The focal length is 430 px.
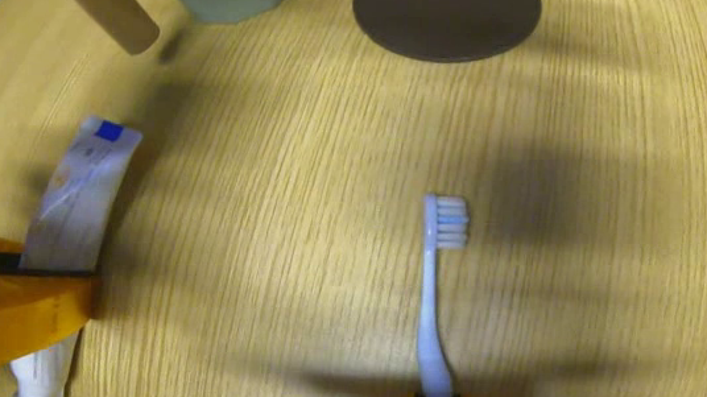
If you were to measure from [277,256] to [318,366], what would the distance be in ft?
0.150

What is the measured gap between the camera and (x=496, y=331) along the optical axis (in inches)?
4.92

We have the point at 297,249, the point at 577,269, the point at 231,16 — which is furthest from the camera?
the point at 231,16

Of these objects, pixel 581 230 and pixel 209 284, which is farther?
pixel 209 284

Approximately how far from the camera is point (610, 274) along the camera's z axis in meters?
0.122

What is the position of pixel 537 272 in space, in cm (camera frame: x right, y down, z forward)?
(6.1, 2.8, 12.8)

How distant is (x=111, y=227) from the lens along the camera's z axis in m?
0.169

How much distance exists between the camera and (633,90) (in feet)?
0.458

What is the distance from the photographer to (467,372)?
123mm

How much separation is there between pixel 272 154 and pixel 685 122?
0.556ft

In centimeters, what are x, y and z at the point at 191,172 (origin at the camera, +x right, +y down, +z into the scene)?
(-6.8, -1.3, 16.7)

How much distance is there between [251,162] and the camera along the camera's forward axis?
0.162m

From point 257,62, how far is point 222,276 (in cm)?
10.4

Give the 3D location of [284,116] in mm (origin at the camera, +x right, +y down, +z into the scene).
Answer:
(-28, -37, 165)

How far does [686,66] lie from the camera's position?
0.453 feet

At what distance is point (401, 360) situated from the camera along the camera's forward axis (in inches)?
5.07

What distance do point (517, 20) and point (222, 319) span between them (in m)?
0.183

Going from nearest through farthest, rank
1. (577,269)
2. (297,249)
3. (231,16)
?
(577,269) → (297,249) → (231,16)

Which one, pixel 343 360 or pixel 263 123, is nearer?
pixel 343 360

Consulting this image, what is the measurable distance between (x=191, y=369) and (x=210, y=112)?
0.119 meters

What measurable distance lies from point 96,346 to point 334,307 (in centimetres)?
11.8

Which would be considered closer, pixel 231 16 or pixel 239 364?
pixel 239 364

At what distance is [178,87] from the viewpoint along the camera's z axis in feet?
0.602
